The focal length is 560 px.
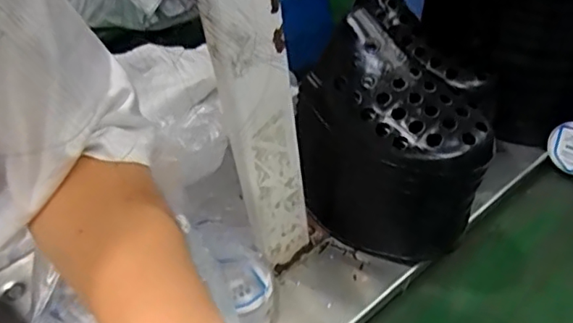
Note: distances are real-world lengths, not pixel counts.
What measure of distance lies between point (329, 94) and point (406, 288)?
0.527 ft

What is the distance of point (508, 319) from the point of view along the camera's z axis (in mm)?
399

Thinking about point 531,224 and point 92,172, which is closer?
point 92,172

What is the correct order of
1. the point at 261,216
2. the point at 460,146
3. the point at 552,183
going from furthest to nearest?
the point at 552,183 > the point at 261,216 > the point at 460,146

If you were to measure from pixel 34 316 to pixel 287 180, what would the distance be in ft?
0.638

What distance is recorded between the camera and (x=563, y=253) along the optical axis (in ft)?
1.435

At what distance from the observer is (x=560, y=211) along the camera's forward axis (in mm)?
468

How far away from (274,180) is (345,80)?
0.086 meters

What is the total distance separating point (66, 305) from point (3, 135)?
0.571 ft

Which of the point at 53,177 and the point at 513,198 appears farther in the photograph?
the point at 513,198

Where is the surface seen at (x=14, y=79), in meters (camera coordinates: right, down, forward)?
(-0.120, -0.036, 0.263)

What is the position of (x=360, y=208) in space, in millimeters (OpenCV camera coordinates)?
(55, 35, 412)

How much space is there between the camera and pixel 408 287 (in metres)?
0.426

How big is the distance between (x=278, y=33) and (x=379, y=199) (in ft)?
0.474

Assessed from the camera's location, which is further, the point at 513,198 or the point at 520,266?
the point at 513,198

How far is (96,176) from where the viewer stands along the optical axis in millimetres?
299

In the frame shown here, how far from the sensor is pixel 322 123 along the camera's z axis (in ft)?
1.311

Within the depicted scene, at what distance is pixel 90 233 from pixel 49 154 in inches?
1.71

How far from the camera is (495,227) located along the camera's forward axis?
0.461 meters

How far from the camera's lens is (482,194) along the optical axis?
465mm

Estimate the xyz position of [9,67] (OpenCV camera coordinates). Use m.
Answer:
(-0.120, -0.041, 0.260)

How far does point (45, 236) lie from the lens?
308 millimetres

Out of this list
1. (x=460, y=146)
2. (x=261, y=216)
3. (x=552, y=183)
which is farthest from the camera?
(x=552, y=183)
